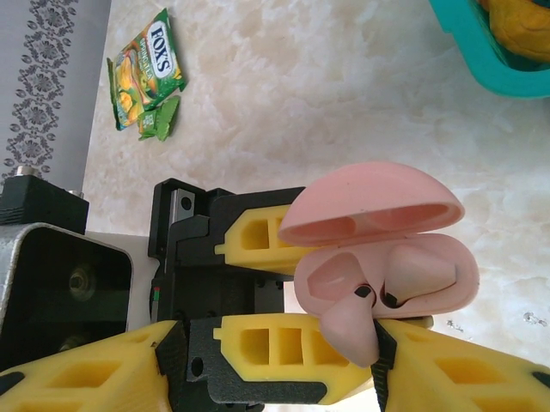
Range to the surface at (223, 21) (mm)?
Approximately 456 millimetres.
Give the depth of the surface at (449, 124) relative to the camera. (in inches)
The camera is 11.4 inches from the surface at (449, 124).
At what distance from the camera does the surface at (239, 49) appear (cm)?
Approximately 43.4 centimetres.
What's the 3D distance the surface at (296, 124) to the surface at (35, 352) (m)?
Around 0.336 metres, point to point.
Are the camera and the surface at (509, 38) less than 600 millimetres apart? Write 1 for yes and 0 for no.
1
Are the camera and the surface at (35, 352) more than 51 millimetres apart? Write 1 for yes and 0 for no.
1
